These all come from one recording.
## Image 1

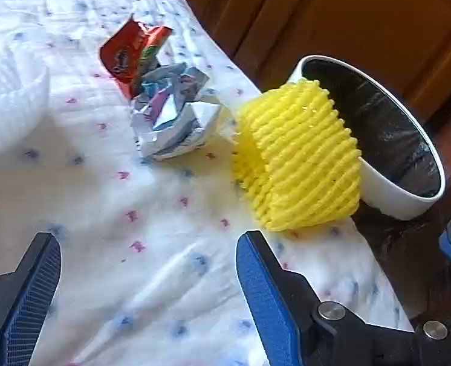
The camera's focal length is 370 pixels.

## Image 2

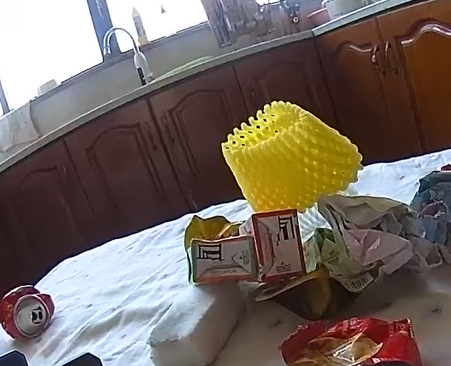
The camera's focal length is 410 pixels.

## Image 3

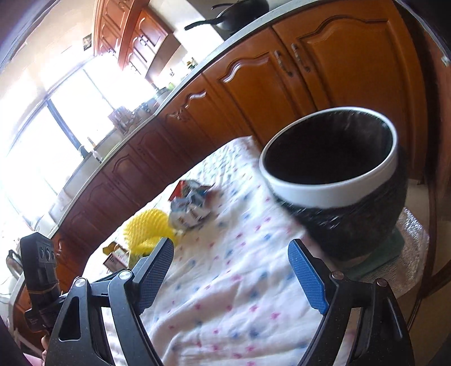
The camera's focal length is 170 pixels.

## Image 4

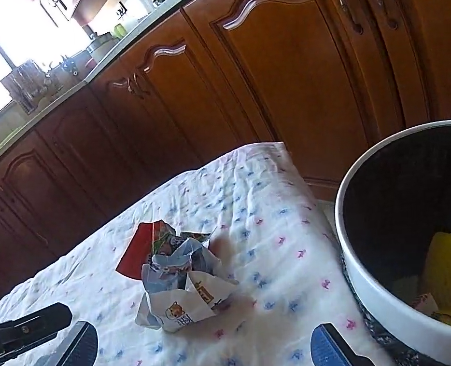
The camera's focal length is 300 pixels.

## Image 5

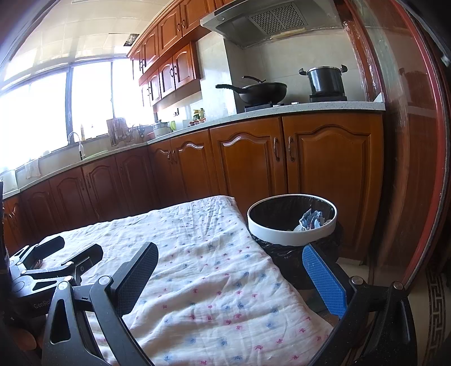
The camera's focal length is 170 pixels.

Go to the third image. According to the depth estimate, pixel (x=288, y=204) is 196 mm from the camera.
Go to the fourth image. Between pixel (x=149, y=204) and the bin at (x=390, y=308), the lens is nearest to the bin at (x=390, y=308).
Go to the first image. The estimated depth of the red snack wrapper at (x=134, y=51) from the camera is 256 mm.
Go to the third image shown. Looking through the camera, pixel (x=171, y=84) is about 1355 mm away.
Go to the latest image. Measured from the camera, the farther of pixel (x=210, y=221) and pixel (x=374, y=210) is pixel (x=374, y=210).
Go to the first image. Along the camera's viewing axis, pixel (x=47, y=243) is 103 mm out.
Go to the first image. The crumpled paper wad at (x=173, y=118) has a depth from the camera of 229 mm.
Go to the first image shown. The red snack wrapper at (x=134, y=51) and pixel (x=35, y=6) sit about 145 mm from each other.
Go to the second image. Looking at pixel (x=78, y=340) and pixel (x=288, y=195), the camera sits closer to pixel (x=288, y=195).
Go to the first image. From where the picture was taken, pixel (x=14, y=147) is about 212 mm away.
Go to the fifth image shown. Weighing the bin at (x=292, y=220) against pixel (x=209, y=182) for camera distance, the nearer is the bin at (x=292, y=220).
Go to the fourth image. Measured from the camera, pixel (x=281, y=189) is 291 mm away.
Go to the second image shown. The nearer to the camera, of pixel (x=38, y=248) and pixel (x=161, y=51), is pixel (x=38, y=248).
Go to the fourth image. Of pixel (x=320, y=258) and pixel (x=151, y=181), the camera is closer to pixel (x=320, y=258).
